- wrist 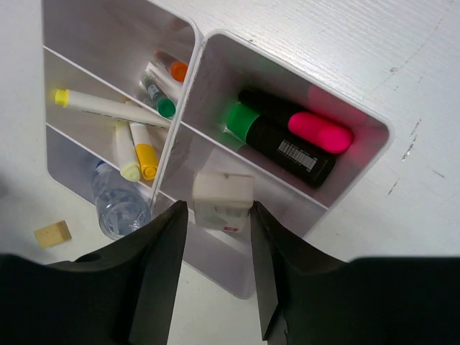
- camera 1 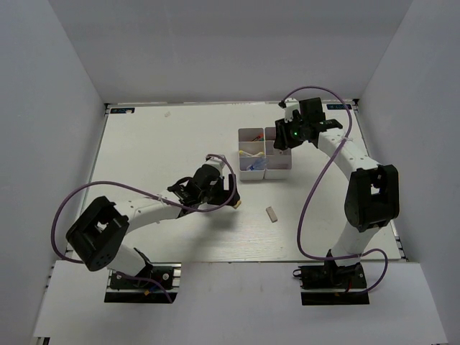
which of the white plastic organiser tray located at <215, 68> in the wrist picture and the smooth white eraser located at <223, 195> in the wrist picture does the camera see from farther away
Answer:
the white plastic organiser tray
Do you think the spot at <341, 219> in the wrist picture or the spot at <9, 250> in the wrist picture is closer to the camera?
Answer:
the spot at <341, 219> in the wrist picture
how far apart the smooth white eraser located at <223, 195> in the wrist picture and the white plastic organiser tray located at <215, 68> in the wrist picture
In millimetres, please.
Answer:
72 millimeters
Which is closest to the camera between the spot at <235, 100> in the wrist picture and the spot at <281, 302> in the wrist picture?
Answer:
the spot at <281, 302> in the wrist picture
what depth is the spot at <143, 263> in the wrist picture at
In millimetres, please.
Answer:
78 millimeters
